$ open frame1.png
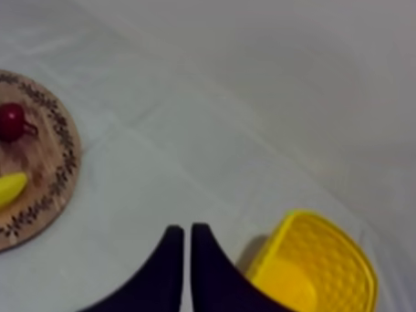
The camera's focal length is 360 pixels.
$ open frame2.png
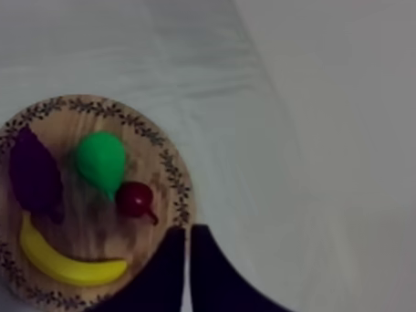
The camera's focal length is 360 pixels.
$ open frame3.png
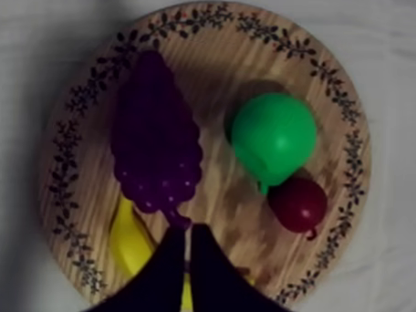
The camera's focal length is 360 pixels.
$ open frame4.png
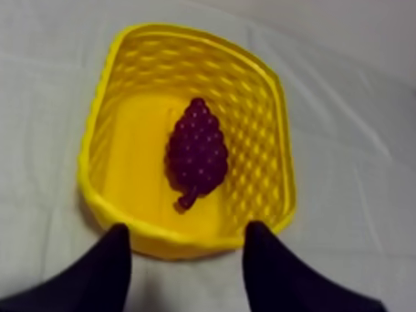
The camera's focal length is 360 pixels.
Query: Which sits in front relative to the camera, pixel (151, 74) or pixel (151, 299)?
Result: Pixel (151, 299) is nearer the lens.
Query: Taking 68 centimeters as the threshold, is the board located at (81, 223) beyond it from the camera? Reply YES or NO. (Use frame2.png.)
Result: NO
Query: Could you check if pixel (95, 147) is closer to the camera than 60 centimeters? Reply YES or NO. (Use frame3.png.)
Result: YES
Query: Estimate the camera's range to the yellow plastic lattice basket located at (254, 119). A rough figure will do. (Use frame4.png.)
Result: 38 centimeters from the camera.
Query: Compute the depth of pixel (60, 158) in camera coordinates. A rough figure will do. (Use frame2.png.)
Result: About 45 centimeters from the camera.
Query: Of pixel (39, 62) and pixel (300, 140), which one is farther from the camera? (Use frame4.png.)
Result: It would be pixel (300, 140).
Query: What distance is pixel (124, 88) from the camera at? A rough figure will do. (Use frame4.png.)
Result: About 39 centimeters.
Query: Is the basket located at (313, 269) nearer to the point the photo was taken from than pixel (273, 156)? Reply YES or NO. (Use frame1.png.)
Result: YES
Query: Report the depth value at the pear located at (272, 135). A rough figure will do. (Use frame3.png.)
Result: Looks like 24 centimeters.
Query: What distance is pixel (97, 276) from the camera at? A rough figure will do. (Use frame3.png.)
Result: I'd estimate 28 centimeters.
